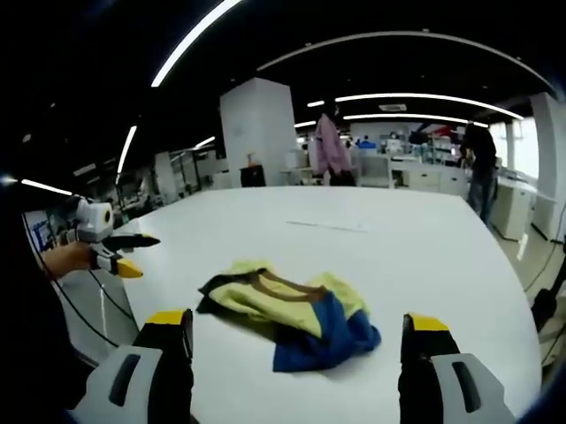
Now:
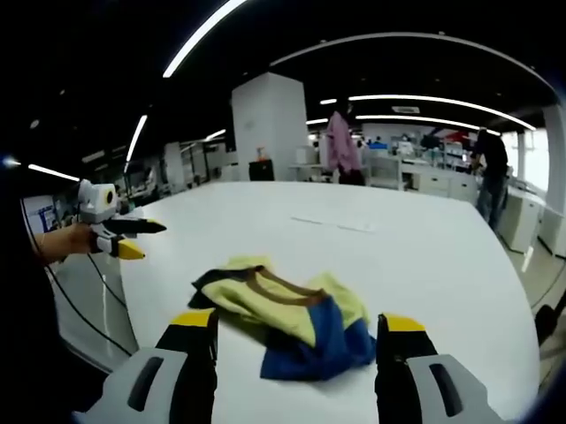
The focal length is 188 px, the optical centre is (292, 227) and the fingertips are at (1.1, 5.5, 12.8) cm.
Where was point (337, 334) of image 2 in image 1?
[340, 325]
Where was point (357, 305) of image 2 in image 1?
[357, 298]
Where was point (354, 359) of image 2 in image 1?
[357, 346]
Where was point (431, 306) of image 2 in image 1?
[426, 295]
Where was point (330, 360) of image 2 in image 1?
[336, 349]
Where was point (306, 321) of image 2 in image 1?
[311, 316]
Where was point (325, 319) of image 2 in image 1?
[328, 312]
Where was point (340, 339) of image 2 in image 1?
[344, 329]
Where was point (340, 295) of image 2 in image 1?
[341, 290]
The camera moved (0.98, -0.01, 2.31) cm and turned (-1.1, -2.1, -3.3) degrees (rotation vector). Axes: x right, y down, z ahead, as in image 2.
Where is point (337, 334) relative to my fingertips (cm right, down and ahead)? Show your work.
Match in image 1: (340, 325)
Lens distortion: too large to triangulate
Estimated depth ≈ 17.8 cm
Right of the camera ≈ 4.9 cm
Down from the camera ≈ 11.7 cm
Offset = (right, down, depth) - fingertips = (4.9, 11.7, 17.8) - (1.1, 5.5, 12.8) = (3.8, 6.2, 5.0) cm
If I closed now, would that point be between the fingertips? no
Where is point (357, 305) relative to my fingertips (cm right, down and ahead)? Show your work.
Match in image 1: (357, 298)
Lens distortion: small
Corrected for the turn = (357, 298) rotated by (1.1, 2.1, 3.3) degrees = (360, 299)
Parallax in y = 299 - 305 = -6 px, too small to triangulate
Estimated depth ≈ 25.1 cm
Right of the camera ≈ 9.6 cm
Down from the camera ≈ 11.6 cm
Offset = (right, down, depth) - fingertips = (9.6, 11.6, 25.1) - (1.1, 5.5, 12.8) = (8.5, 6.1, 12.3) cm
If I closed now, would that point be between the fingertips? no
